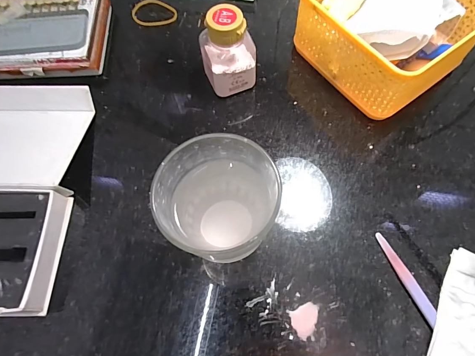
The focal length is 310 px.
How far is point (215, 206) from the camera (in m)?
0.176
